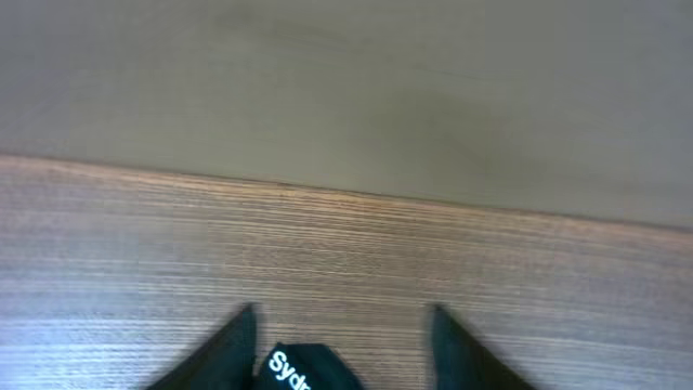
Question: What is the distance between the camera and pixel [165, 316]?
Answer: Around 20.4 cm.

Question: For this image, determine the depth of pixel [35, 100].
Answer: Estimated at 19.8 cm.

Question: What is the distance between the camera and pixel [312, 112]?
Answer: About 19.8 cm.

